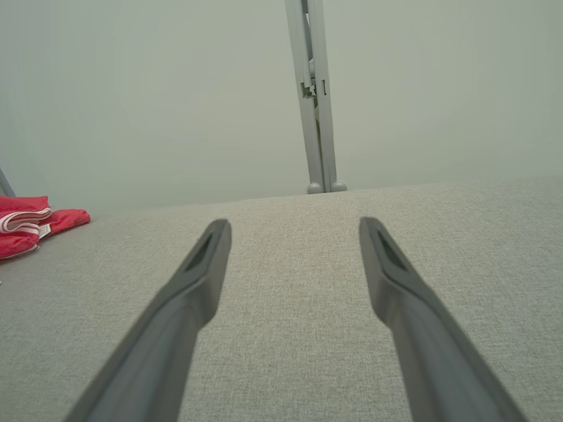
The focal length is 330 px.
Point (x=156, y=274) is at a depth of 37.9 cm.
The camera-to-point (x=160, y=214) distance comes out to 54.0 cm.
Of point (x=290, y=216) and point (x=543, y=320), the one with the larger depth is point (x=290, y=216).
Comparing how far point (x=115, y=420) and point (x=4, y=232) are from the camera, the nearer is point (x=115, y=420).
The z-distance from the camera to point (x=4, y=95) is 88.2 cm.
